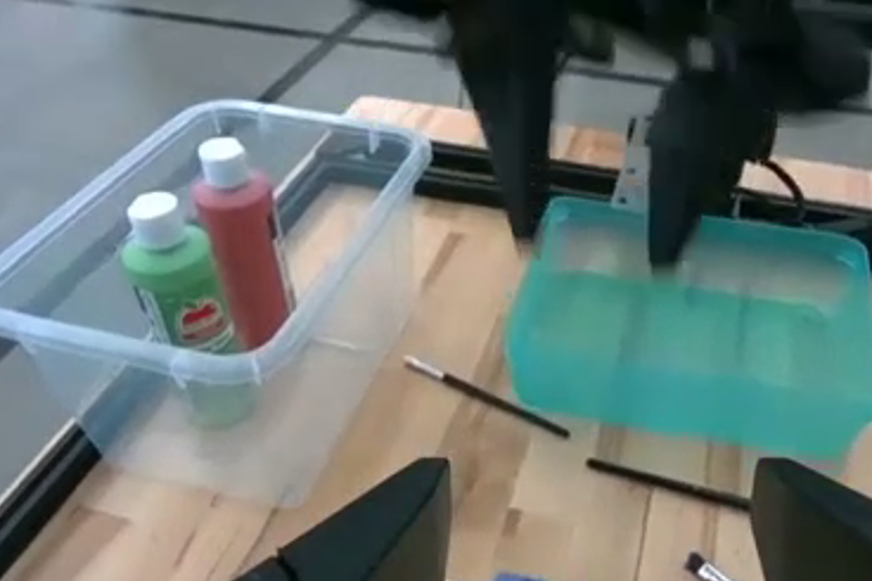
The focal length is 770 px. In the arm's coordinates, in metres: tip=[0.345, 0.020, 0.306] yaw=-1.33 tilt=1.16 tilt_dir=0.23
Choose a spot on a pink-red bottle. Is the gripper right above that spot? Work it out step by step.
Pink-red bottle: at (247, 240)
Where the gripper would land: below the picture
Offset right in the picture ≈ -0.189 m
Offset up in the picture ≈ 0.335 m
Picture right, in the arm's axes = (cos(yaw), sin(yaw)) = (cos(-1.33), sin(-1.33)) = (0.238, -0.971)
Picture up, in the arm's axes = (-sin(yaw), cos(yaw)) = (0.971, 0.238)
Move = offset right · picture right + offset up · picture up = -0.189 · (0.238, -0.971) + 0.335 · (0.971, 0.238) = (0.280, 0.263) m
Target = tip + move = (0.345, 0.020) + (0.280, 0.263) = (0.625, 0.283) m
Length of the move = √(0.280² + 0.263²) = 0.384 m
Lined up (within 0.02 m)? 0.384 ≥ 0.02, so no
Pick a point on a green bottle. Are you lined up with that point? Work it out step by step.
Green bottle: at (178, 276)
Where the gripper would land: below the picture
Offset right in the picture ≈ -0.214 m
Offset up in the picture ≈ 0.286 m
Picture right, in the arm's axes = (cos(yaw), sin(yaw)) = (cos(-1.33), sin(-1.33)) = (0.238, -0.971)
Picture up, in the arm's axes = (-sin(yaw), cos(yaw)) = (0.971, 0.238)
Move = offset right · picture right + offset up · picture up = -0.214 · (0.238, -0.971) + 0.286 · (0.971, 0.238) = (0.227, 0.276) m
Target = tip + move = (0.345, 0.020) + (0.227, 0.276) = (0.572, 0.296) m
Length of the move = √(0.227² + 0.276²) = 0.357 m
Lined up (within 0.02 m)? 0.357 ≥ 0.02, so no
